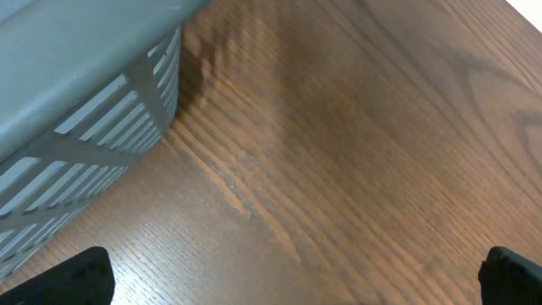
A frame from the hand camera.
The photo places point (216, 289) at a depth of 32.5 cm.
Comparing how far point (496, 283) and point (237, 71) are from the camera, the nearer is point (496, 283).
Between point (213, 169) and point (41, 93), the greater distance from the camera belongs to point (213, 169).
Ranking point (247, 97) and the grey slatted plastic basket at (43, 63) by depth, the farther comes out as point (247, 97).
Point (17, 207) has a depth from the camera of 15.0 cm.
